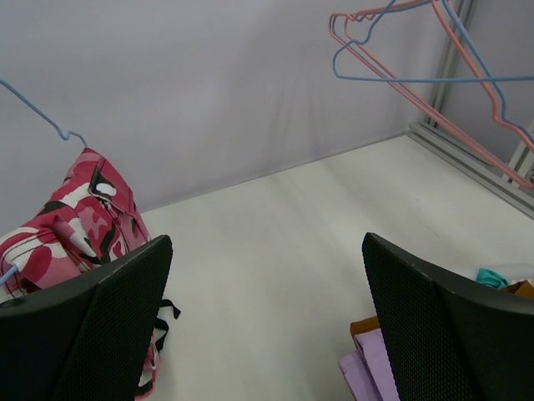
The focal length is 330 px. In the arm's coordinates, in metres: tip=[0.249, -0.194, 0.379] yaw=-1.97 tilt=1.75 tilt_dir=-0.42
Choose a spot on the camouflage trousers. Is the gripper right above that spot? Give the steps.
Camouflage trousers: at (75, 217)
Spot straight below the gripper: below the picture
Error right in the picture ~ -0.187 m
Error up in the picture ~ 0.122 m
Picture right, in the arm's axes = (cos(yaw), sin(yaw)) = (cos(-1.97), sin(-1.97)) = (-0.389, -0.921)
Picture up, in the arm's axes = (-sin(yaw), cos(yaw)) = (0.921, -0.389)
Move = error right * picture right + error up * picture up = -0.187 * (-0.389, -0.921) + 0.122 * (0.921, -0.389) = (0.185, 0.125) m
New position = tip + move = (0.249, -0.194) + (0.185, 0.125) = (0.434, -0.069) m
Length of the move = sqrt(0.185**2 + 0.125**2) = 0.223 m
Lined up (within 0.02 m)? 0.223 >= 0.02, so no
